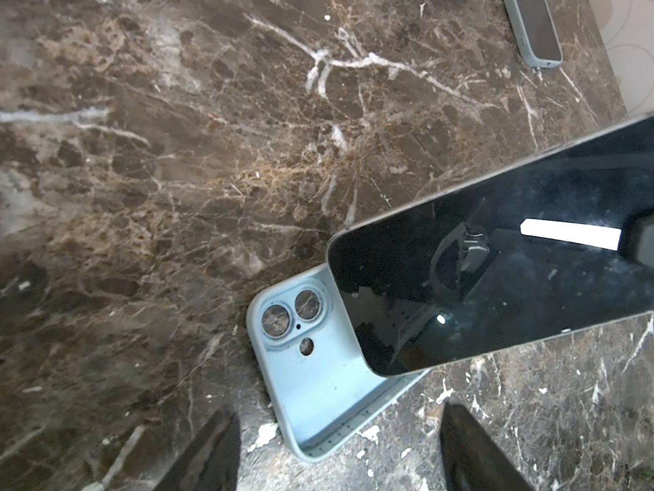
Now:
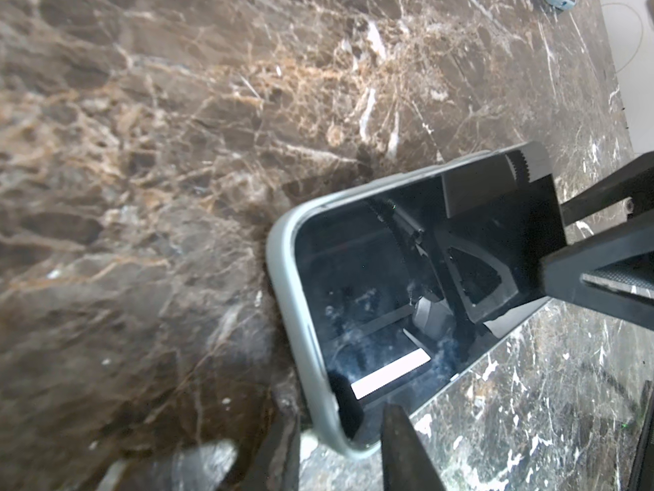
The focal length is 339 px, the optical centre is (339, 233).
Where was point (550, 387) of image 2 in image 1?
[519, 417]
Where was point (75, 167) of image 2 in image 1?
[126, 252]
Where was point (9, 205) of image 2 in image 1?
[91, 275]
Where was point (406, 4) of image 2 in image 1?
[368, 104]
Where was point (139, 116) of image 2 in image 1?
[163, 218]
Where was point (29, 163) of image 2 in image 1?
[103, 252]
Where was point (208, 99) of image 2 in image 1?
[207, 201]
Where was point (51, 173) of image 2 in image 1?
[113, 256]
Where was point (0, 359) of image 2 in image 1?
[83, 360]
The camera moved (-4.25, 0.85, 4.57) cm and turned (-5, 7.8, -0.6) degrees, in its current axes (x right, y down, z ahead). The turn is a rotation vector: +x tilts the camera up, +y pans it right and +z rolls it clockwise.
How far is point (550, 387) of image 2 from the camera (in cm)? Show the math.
Same point in image 1: (519, 417)
Lens distortion: small, but non-square pixels can throw off triangulation
Depth by eye ≈ 21.5 cm
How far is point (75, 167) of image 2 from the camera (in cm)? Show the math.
Same point in image 1: (126, 252)
Lens distortion: small
With the camera's turn undone = (126, 252) rotated by (5, -7.8, 0.6) degrees = (55, 220)
Parallax in y = 220 − 167 = 53 px
Pixels from centre = 220 − 233 = -13 px
Depth = (focal length × move down − pixels from centre × move ahead) ÷ parallax = (339 × 0.85 − (-13) × 4.57) ÷ 53 = (288.15 − (-59.41)) ÷ 53 = 347.56 ÷ 53 = 6.6 cm
